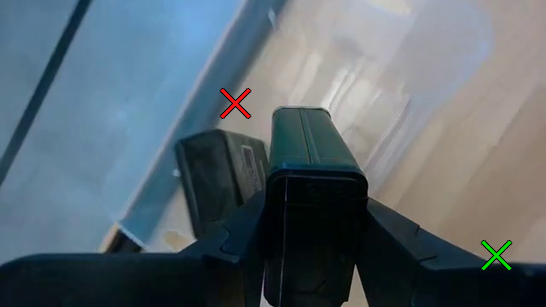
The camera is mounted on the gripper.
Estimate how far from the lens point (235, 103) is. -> 22.9 centimeters
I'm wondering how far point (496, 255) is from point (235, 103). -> 22.0 centimeters
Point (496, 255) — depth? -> 18.8 centimeters
